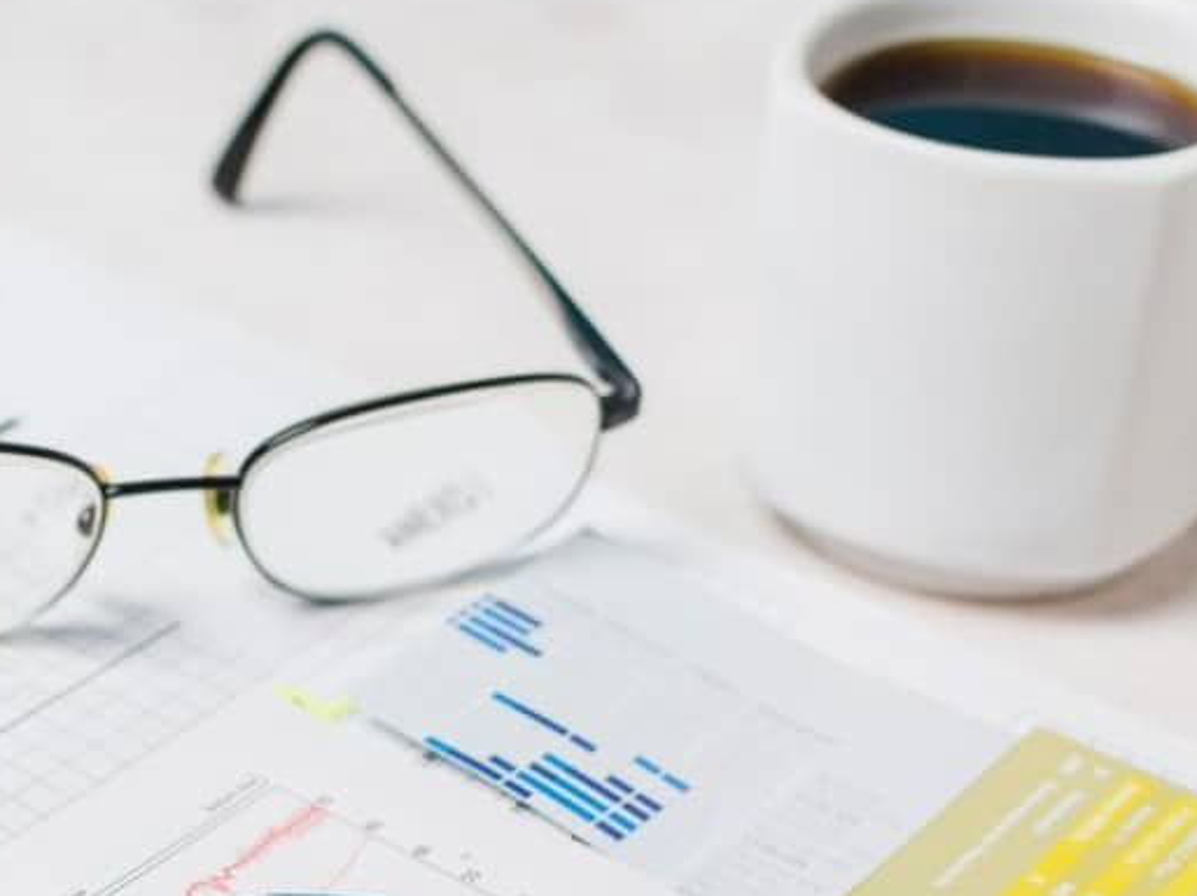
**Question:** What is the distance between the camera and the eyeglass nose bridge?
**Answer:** 533 mm

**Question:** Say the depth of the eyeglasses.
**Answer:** 540 mm

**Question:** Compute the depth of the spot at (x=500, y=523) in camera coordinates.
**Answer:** 547 mm

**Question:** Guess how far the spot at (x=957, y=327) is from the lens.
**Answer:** 507 mm

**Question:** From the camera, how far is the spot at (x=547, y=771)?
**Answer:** 504 mm

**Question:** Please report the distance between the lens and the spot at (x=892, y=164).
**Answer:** 501 mm

